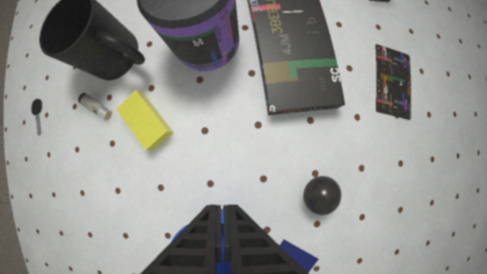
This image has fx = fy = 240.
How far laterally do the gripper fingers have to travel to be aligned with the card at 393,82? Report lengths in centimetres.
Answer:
20.3 cm right.
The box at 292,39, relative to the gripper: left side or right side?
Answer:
Right.
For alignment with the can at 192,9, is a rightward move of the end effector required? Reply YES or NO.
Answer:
NO.
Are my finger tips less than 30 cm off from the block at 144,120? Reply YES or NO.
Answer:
YES.
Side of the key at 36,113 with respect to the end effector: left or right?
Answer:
Left.
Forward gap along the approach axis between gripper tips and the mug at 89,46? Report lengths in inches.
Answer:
4.0 in.
